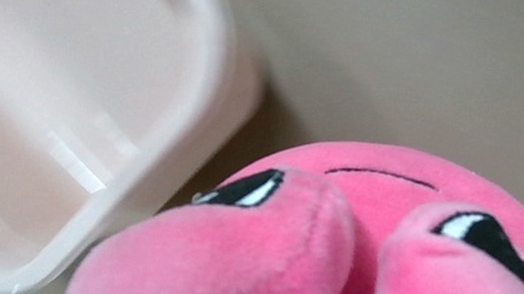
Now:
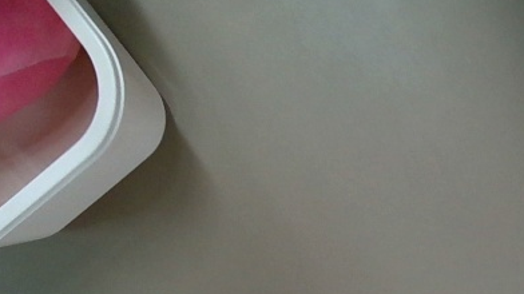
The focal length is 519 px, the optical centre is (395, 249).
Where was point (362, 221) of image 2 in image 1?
[504, 178]
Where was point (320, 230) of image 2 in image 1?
hidden
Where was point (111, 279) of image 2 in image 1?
hidden
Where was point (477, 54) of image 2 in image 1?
out of view
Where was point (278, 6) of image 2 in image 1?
out of view
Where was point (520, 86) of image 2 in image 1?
out of view
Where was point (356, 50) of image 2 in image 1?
out of view
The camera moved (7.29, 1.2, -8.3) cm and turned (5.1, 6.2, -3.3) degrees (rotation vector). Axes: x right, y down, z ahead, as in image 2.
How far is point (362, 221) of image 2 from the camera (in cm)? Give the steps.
In image 1: (504, 178)
Lens distortion: small
With the camera's turn undone = (504, 178) rotated by (-5.1, -6.2, 3.3) degrees = (448, 230)
Disparity in x = 448 − 362 = 86 px
Pixels from centre = 448 − 395 = 53 px
Depth = (focal length × move right − pixels from centre × move ahead) / disparity = (519 × 7.29 − 53 × (-8.3)) / 86 = (3783.51 − (-439.9)) / 86 = 4223.41 / 86 = 49.1 cm
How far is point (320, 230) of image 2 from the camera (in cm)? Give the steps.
In image 1: hidden, so can't triangulate
Depth ≈ 49.4 cm
